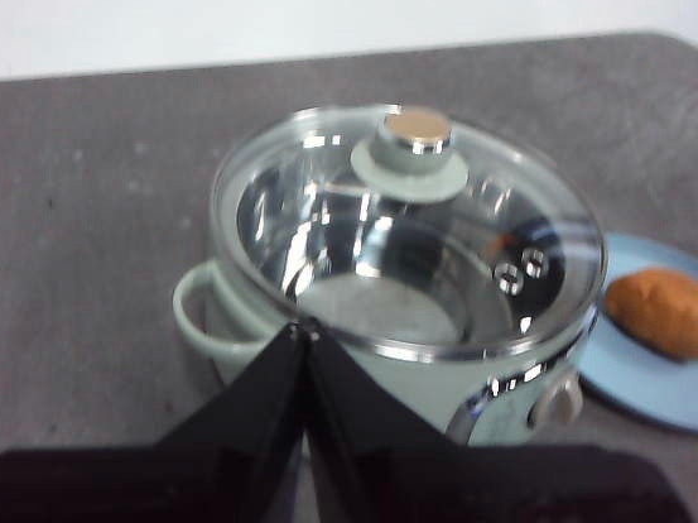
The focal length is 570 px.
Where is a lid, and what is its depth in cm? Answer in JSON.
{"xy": [396, 267], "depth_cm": 46.0}
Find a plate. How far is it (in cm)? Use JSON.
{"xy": [651, 384], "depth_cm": 43.0}
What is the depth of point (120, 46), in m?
0.750
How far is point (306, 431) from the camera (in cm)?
12.3
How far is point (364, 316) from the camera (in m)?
0.444
